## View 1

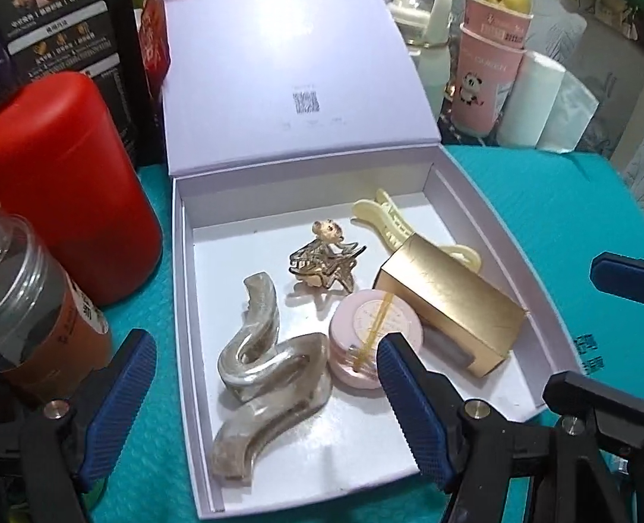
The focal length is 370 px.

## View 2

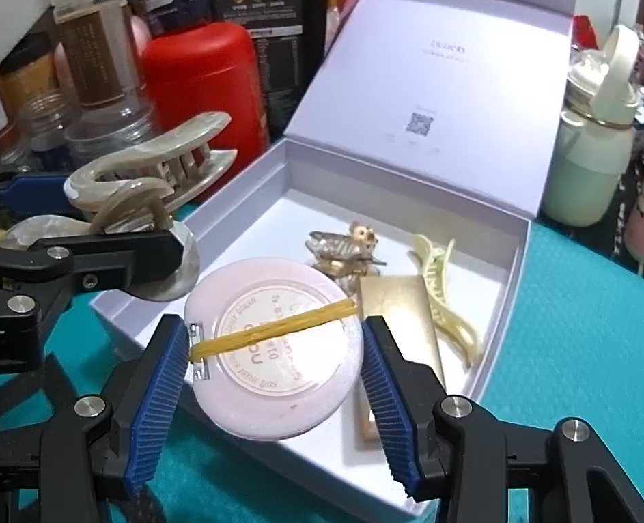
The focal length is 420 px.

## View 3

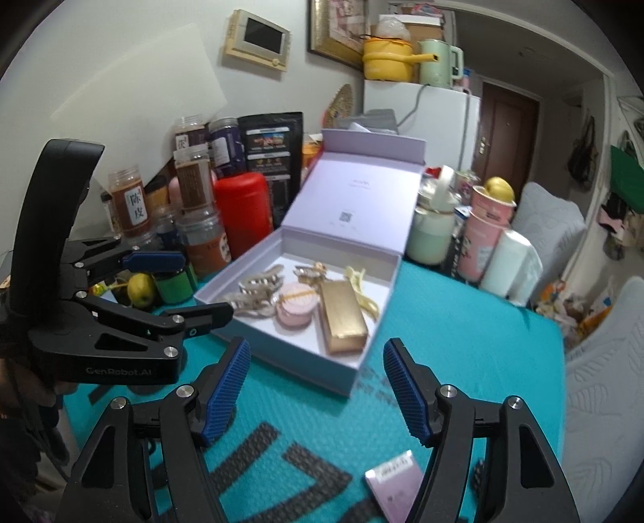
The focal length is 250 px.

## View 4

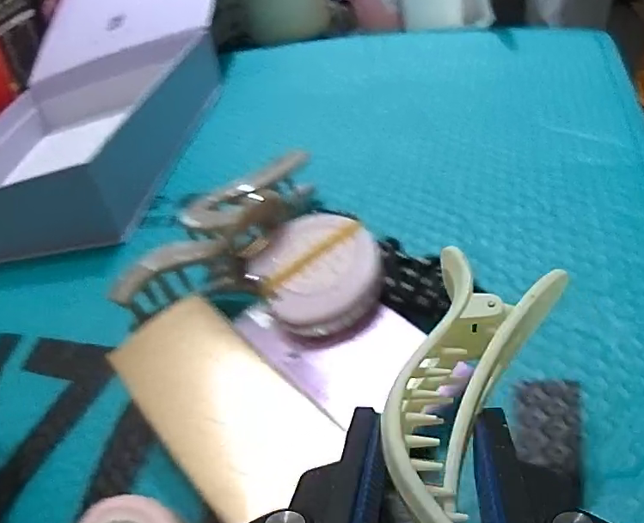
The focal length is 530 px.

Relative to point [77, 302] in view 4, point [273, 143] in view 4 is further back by 3.1 inches.
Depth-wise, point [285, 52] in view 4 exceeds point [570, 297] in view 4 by 10.9 inches.
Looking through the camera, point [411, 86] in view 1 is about 11.4 inches away.
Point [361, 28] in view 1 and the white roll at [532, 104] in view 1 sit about 9.4 inches from each other.
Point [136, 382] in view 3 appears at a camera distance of 3.3 inches.
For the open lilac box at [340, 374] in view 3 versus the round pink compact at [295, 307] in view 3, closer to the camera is the open lilac box.
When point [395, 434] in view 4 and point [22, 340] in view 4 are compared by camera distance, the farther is point [22, 340] in view 4.
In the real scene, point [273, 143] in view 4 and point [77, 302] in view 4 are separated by 6.6 inches, point to point.
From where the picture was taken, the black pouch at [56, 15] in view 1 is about 6.7 inches away.
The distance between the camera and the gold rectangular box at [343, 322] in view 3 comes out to 11.3 inches.
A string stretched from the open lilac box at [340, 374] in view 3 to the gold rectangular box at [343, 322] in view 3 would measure 2.8 inches.
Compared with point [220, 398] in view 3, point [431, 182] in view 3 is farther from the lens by 13.0 inches.
